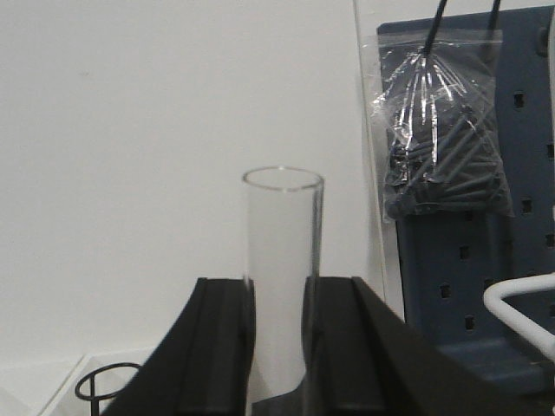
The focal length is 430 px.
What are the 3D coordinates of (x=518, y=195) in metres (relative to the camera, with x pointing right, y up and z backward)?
(0.363, -0.002, -0.651)

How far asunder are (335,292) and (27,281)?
664 millimetres

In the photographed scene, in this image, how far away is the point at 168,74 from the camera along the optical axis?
62.9 cm

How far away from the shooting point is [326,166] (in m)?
0.660

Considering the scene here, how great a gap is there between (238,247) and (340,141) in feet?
0.743

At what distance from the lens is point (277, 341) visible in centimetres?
10.8

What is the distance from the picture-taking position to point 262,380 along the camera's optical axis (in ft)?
0.346

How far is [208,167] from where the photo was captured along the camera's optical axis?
645 mm

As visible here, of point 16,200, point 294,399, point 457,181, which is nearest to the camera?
point 294,399

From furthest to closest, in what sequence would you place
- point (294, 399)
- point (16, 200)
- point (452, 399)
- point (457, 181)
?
point (16, 200) > point (457, 181) > point (294, 399) > point (452, 399)

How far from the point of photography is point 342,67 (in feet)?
2.134

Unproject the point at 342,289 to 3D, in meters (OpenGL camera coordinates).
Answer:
(0.017, -0.024, -0.108)

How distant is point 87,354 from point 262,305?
65.4 centimetres

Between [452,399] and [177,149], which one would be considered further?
[177,149]

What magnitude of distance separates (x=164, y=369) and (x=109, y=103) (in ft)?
2.009

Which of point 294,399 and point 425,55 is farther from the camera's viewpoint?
point 425,55

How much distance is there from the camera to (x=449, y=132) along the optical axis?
1.910 feet

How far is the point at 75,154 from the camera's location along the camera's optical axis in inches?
24.74

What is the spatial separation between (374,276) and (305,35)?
385 millimetres

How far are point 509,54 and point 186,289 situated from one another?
0.589 m

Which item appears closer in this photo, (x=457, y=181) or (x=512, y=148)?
(x=457, y=181)

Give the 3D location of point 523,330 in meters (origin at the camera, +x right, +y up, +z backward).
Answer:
(0.243, -0.135, -0.427)

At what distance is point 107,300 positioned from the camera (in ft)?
2.138
